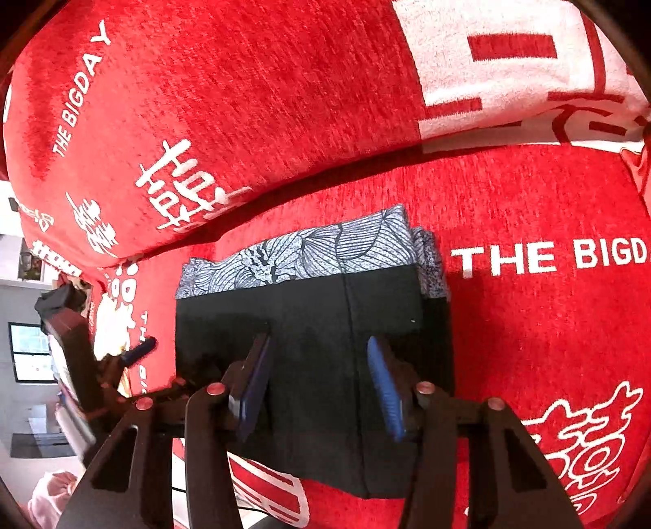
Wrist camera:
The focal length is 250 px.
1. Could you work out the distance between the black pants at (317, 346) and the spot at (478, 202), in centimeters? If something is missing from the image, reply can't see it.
Approximately 17.3cm
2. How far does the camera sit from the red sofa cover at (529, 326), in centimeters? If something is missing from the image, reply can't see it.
Approximately 13.7cm
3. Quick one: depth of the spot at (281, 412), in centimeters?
Approximately 15.6cm
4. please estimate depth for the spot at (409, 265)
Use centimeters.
Approximately 13.5cm
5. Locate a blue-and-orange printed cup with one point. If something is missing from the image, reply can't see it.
can't see it
